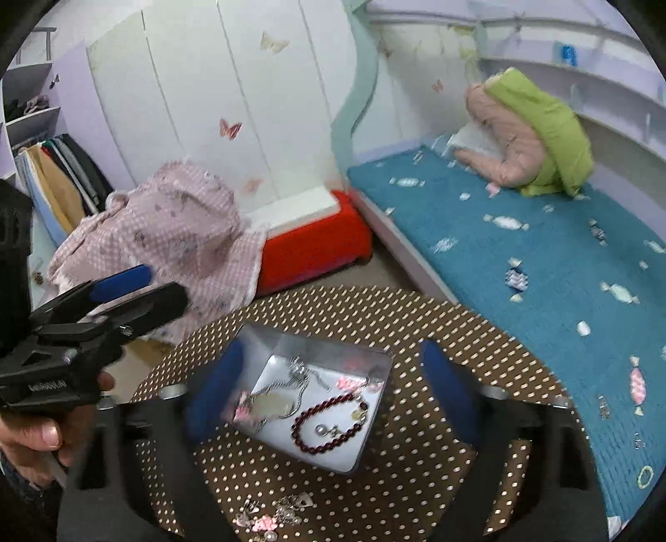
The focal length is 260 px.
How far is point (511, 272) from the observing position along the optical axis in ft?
1.97

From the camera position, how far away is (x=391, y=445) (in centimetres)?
18.0

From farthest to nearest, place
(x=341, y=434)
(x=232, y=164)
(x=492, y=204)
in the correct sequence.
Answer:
(x=232, y=164) → (x=492, y=204) → (x=341, y=434)

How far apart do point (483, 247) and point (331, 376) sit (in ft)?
2.24

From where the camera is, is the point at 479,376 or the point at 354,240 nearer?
the point at 479,376

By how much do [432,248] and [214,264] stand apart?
87.9 centimetres

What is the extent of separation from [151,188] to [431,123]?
1534mm

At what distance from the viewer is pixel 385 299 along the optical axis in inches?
11.90

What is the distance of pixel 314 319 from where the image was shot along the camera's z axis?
0.31m

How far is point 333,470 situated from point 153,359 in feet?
3.65

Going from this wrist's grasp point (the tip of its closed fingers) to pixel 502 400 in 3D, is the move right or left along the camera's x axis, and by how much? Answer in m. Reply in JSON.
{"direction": "right", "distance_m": 0.060}

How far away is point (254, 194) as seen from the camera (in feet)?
4.44

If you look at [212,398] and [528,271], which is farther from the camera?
[528,271]

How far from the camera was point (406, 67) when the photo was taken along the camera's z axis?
1065mm

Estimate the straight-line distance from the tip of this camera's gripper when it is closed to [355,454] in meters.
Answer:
0.13

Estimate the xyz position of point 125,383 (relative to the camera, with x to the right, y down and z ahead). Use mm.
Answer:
(-940, 506, 800)

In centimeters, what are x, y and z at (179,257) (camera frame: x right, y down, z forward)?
(-53.6, -5.0, 78.3)

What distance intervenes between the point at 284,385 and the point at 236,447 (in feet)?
0.29

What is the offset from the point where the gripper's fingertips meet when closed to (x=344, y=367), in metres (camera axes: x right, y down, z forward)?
(0.010, 0.051, 0.098)

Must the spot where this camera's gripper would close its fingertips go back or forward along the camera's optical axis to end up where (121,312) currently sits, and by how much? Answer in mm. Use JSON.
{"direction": "back", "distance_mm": 44}

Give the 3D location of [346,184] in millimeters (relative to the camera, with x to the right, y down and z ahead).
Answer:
(76, -499, 1420)

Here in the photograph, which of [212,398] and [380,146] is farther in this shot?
[380,146]

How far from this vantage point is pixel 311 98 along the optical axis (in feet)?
3.62

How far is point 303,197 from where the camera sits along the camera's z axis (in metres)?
1.33

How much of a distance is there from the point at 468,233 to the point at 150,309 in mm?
864

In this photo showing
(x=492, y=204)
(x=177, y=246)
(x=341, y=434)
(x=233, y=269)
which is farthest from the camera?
(x=233, y=269)

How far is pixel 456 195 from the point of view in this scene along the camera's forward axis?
945mm
